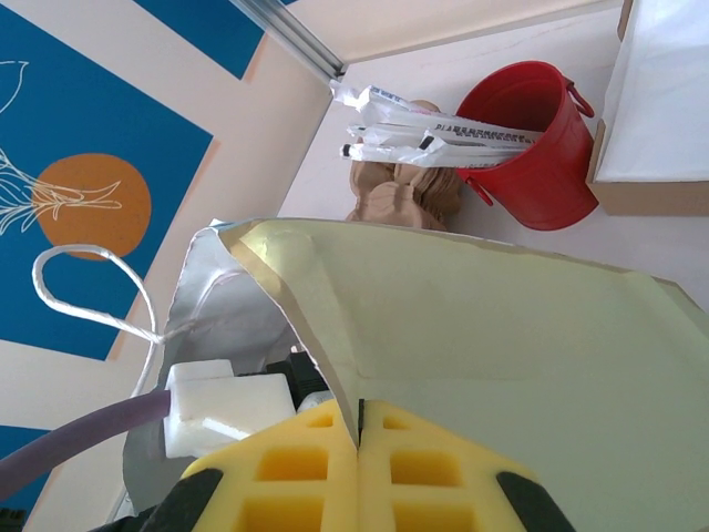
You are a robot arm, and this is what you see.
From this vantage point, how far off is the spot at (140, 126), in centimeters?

66.4 centimeters

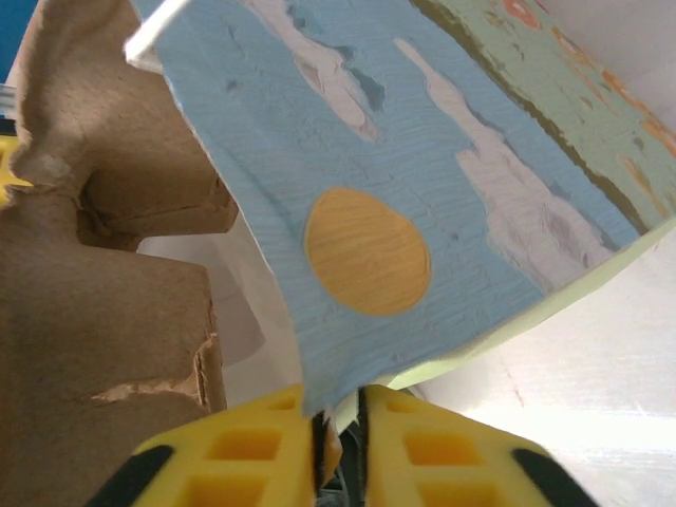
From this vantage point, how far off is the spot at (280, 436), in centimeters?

6.9 centimeters

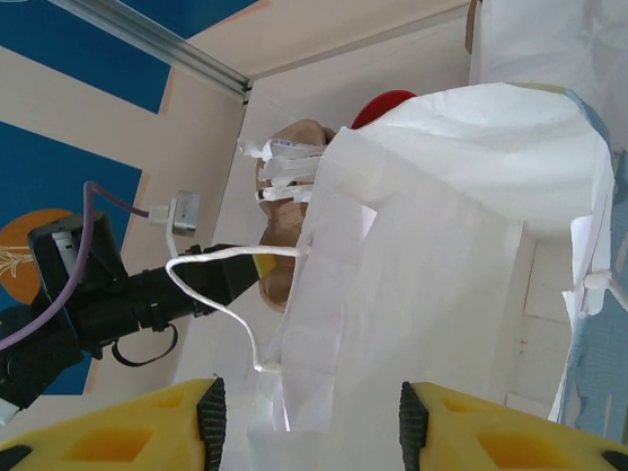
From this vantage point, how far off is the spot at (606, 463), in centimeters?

6.0 centimeters

